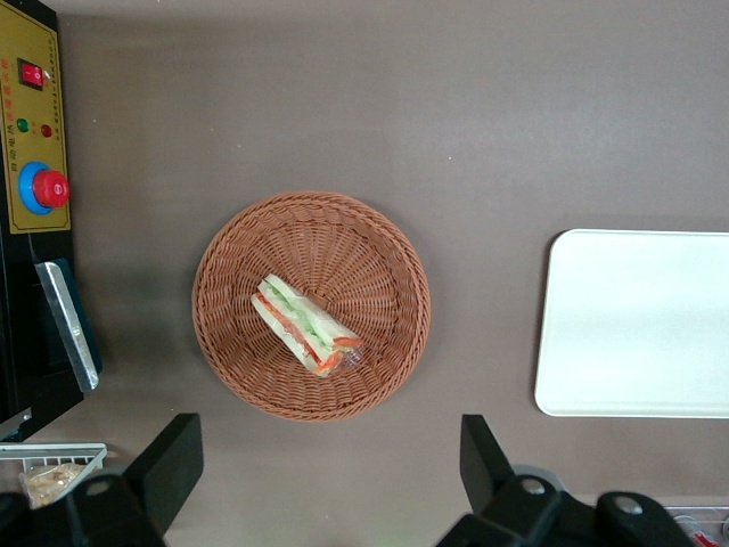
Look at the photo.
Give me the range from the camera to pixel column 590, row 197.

Approximately 57.4 cm.

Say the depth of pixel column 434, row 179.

Approximately 56.7 cm.

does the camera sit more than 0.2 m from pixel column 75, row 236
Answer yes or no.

Yes.

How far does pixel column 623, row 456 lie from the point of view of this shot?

Approximately 64.9 cm.

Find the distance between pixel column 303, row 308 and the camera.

Approximately 51.6 cm.

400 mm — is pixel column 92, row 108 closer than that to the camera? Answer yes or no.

No.

